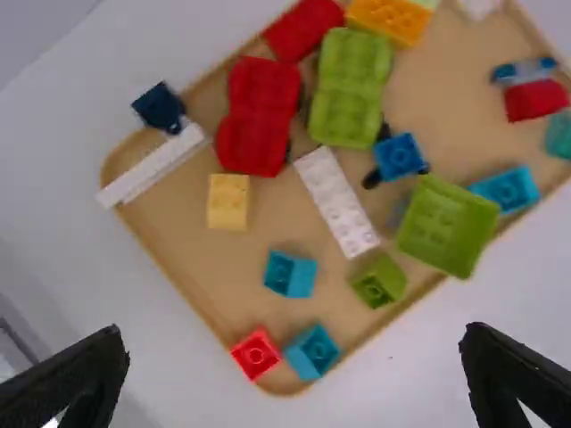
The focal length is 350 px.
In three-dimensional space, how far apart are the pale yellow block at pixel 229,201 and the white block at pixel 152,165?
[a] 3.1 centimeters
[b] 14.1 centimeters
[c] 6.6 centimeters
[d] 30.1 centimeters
[c]
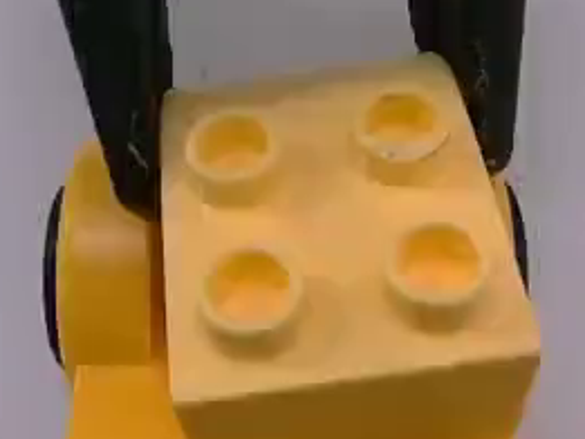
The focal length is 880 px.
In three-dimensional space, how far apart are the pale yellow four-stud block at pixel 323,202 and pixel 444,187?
1.2 centimeters
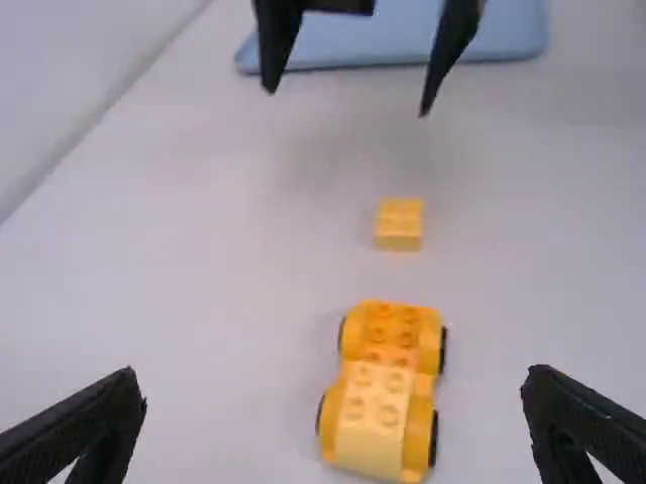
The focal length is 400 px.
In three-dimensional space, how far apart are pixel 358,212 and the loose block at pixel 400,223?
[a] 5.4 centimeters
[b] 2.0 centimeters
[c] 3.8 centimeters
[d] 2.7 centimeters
[a]
